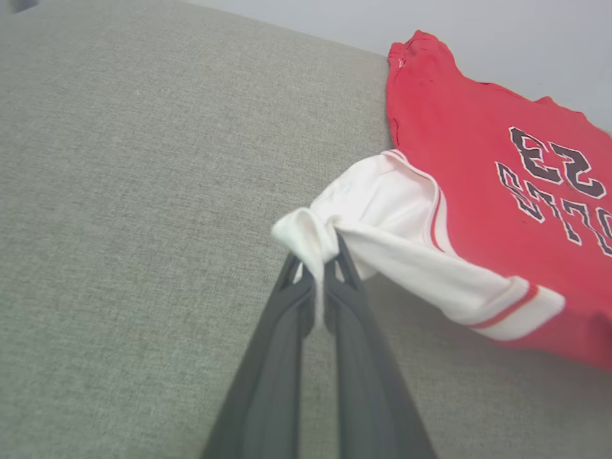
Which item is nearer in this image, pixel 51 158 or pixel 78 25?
pixel 51 158

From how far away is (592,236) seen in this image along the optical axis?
237 millimetres

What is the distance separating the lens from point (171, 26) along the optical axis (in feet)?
1.06

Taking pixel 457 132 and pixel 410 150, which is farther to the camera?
pixel 457 132

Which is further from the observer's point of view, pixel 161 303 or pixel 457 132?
pixel 457 132

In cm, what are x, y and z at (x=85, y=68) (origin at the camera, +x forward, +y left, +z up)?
(24.8, 17.6, 12.9)

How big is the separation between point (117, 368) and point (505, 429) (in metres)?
0.19

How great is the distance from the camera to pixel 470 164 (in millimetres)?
260

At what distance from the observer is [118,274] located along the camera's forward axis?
0.16 meters

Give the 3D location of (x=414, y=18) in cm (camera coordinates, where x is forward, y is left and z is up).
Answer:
(53.2, -19.5, 38.5)

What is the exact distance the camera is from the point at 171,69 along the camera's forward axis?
0.27m

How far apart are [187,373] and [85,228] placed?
9.3 cm

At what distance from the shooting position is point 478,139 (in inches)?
11.46

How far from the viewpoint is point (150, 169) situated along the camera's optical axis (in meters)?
0.19

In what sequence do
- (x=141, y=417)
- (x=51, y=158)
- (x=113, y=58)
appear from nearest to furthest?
(x=141, y=417), (x=51, y=158), (x=113, y=58)

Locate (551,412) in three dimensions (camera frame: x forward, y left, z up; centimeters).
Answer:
(15.4, -13.1, -9.8)

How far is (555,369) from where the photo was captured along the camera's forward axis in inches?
6.57

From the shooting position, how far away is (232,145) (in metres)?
0.22

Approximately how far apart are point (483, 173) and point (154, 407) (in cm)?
27.7

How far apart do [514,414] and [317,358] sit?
0.11 m

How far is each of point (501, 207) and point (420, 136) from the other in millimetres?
91

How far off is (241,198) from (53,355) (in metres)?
0.12

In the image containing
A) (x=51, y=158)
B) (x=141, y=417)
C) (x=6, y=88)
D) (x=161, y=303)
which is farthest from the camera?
(x=6, y=88)
